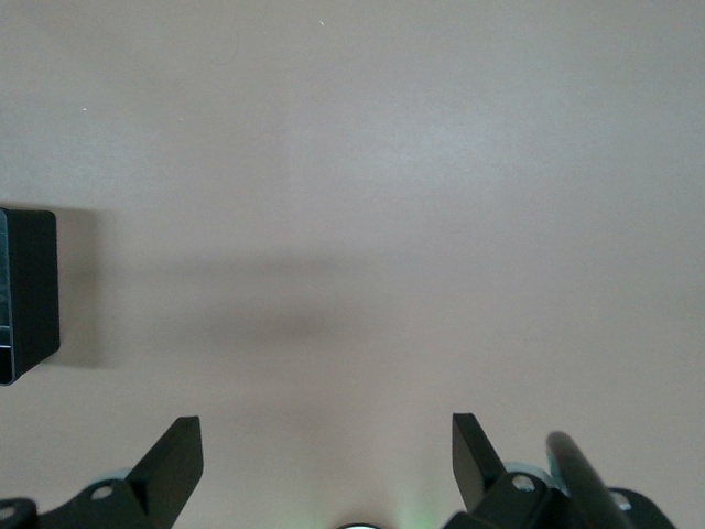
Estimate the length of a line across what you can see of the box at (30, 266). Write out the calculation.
Actual size ≈ 22.3 cm
Opposite edges: (30, 209), (30, 368)
Size in pixels = 368 - 209 = 159 px
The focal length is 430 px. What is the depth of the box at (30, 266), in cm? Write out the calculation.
Distance = focal length · actual size / size in pixels = 430 · 22.3 / 159 = 60.3 cm
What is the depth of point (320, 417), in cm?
68.5
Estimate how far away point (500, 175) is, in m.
0.61
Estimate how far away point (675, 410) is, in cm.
66.8
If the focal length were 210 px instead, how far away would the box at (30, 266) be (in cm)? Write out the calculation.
Distance = focal length · actual size / size in pixels = 210 · 22.3 / 159 = 29.5 cm
